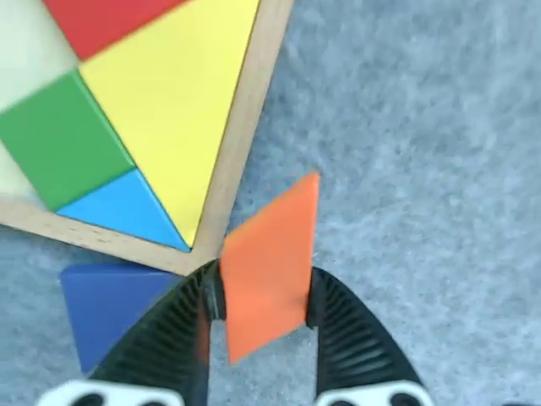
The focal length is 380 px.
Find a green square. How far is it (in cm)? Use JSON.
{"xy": [64, 144], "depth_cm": 13.0}
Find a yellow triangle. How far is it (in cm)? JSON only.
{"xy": [164, 84], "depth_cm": 12.5}
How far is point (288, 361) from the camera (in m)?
0.168
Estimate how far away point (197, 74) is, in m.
0.124
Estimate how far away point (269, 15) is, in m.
0.119
